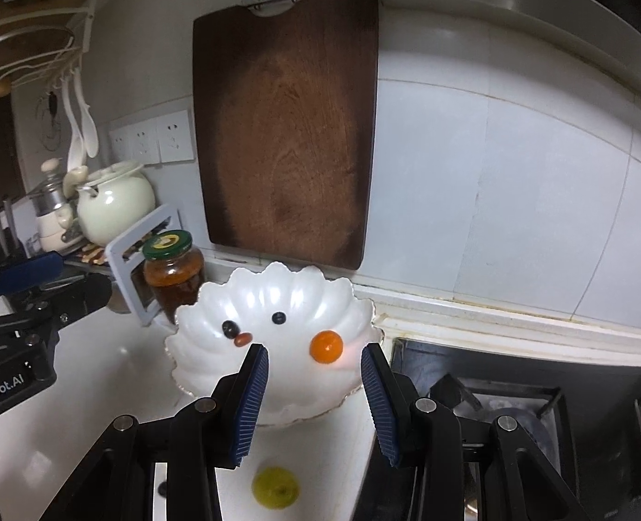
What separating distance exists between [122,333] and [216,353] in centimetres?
21.1

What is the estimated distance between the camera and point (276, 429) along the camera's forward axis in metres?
0.295

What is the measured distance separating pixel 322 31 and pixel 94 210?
1.416 feet

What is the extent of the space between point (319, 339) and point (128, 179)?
0.408 m

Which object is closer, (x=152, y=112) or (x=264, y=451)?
(x=264, y=451)

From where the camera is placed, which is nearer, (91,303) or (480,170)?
(91,303)

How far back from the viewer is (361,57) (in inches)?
10.56

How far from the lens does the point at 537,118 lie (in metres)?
0.252

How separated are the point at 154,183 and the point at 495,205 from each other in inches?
23.55

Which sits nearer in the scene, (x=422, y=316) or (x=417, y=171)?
(x=417, y=171)

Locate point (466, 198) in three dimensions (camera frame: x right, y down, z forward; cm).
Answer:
(19.6, -8.6, 34.5)

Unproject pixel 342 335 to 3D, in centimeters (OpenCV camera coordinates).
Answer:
(3.3, 11.0, 40.9)

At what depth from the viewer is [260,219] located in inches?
16.76

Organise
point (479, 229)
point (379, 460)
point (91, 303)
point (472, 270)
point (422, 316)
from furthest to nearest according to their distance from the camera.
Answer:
point (422, 316) → point (472, 270) → point (479, 229) → point (379, 460) → point (91, 303)

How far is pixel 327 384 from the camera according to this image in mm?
344

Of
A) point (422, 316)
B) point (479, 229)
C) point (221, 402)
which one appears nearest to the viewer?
point (221, 402)

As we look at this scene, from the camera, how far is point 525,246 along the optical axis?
34.3cm

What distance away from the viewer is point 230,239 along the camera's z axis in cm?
46.5

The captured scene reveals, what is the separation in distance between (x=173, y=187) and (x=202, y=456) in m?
0.535

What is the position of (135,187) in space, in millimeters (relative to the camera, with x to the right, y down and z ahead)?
(-316, -129, 406)

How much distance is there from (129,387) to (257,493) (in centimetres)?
25.8

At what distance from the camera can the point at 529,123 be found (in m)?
0.260

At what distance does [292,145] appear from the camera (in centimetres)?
35.3
